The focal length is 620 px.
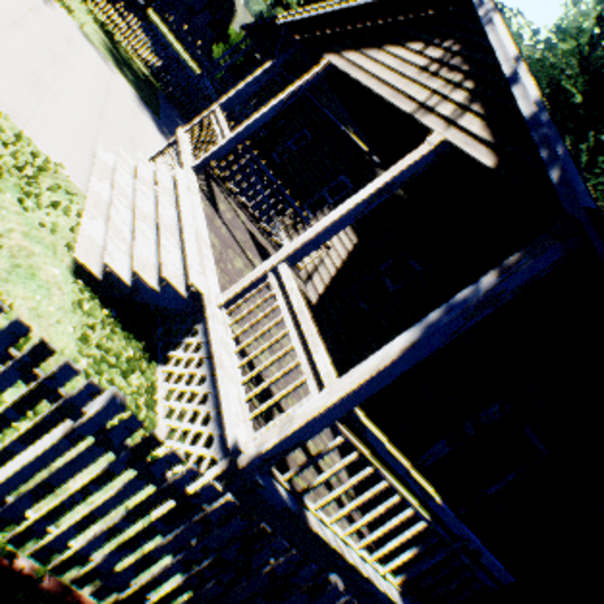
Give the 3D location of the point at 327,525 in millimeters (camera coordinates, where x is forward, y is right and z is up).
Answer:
(6439, 212, -2078)

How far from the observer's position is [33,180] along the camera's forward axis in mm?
7801

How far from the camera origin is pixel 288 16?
13164 millimetres

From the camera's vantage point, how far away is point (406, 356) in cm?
548

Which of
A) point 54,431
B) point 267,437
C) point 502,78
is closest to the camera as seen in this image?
point 54,431

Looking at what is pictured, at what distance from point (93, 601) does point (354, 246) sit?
12.2m

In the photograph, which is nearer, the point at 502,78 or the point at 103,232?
the point at 502,78

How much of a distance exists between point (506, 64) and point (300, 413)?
4.21m

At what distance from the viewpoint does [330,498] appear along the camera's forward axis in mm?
6294

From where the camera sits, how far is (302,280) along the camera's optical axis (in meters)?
16.1

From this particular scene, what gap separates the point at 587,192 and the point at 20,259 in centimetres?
539

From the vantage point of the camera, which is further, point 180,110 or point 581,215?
point 180,110

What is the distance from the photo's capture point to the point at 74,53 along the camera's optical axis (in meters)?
14.0

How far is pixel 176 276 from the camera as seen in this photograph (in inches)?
315

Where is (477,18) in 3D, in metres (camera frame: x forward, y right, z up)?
(8.79, 2.62, 4.24)

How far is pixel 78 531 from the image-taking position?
14.0 feet

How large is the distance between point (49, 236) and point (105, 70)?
10532 mm

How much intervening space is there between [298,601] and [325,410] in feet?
4.61

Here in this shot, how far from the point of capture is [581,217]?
451 centimetres

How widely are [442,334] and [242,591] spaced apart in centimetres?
250

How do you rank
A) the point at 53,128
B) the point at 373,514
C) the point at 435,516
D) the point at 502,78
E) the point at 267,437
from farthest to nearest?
the point at 435,516 > the point at 53,128 > the point at 502,78 > the point at 373,514 > the point at 267,437

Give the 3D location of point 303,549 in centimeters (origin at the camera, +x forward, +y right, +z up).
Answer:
(662, -1, -235)

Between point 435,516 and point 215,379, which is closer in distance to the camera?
point 215,379
